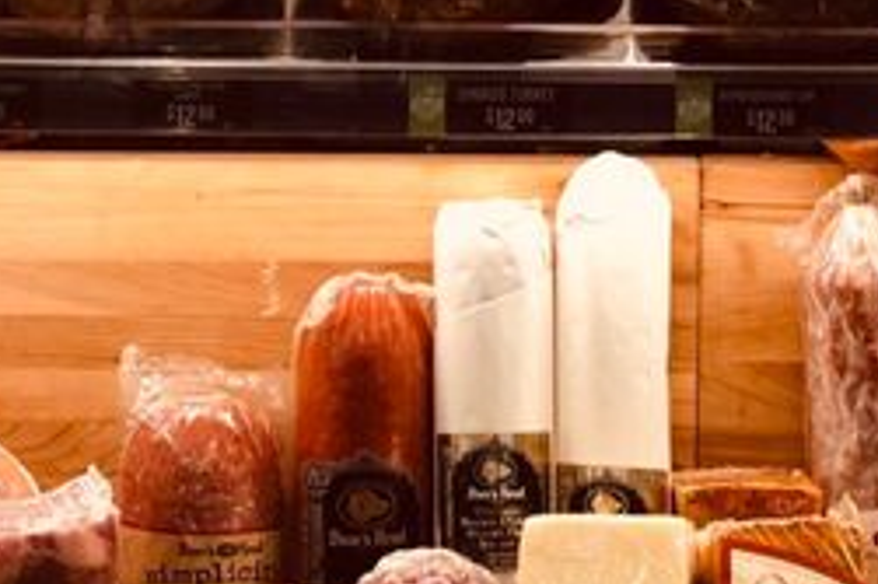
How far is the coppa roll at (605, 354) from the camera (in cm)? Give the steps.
Edges: (611, 153), (611, 513)
True span ≈ 31.5 cm
Span in the image = 513 - 153 = 360 px
Focal length ≈ 2880 px
Depth = focal length × true span / span in the image = 2880 × 31.5 / 360 = 252.0 cm
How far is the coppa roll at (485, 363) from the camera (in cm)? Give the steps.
Edges: (492, 198), (492, 570)
True span ≈ 32.0 cm
Span in the image = 570 - 198 = 372 px
Depth = focal length × true span / span in the image = 2880 × 32.0 / 372 = 247.7 cm
